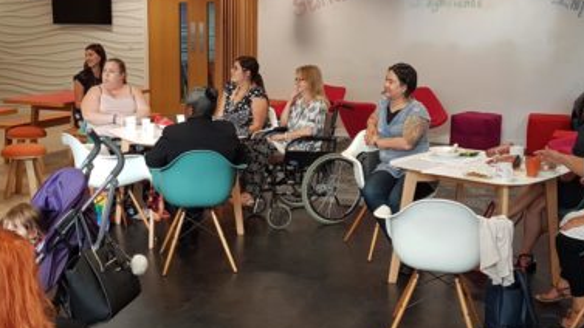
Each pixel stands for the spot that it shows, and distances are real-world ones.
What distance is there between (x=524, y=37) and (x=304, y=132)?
15.6 ft

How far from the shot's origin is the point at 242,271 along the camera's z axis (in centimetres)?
487

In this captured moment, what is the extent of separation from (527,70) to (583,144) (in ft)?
16.8

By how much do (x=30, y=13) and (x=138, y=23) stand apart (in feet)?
7.80

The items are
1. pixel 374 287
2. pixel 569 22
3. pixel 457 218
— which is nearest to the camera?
pixel 457 218

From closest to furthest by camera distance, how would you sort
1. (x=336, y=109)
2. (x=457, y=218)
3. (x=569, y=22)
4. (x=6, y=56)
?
1. (x=457, y=218)
2. (x=336, y=109)
3. (x=569, y=22)
4. (x=6, y=56)

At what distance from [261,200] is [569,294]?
8.65 feet

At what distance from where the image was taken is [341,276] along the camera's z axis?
4849mm

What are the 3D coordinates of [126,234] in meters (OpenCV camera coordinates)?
(-1.25, 0.53, 5.62)

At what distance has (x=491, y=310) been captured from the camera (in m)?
3.93

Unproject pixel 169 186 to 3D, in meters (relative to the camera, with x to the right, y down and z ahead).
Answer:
(-0.78, 0.14, 4.75)

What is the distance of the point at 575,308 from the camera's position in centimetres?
412

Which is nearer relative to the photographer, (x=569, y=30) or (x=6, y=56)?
(x=569, y=30)

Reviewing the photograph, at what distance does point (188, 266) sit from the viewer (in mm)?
4918

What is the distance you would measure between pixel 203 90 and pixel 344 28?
591cm

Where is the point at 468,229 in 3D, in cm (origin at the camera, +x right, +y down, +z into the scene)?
(81, 30, 349)

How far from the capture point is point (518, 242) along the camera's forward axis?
552 cm

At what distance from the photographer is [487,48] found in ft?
32.4

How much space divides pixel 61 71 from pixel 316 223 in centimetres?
865

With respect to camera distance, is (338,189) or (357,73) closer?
(338,189)

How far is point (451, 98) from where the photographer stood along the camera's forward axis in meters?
10.1

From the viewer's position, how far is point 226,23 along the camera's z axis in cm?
991

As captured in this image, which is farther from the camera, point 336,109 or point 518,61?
point 518,61
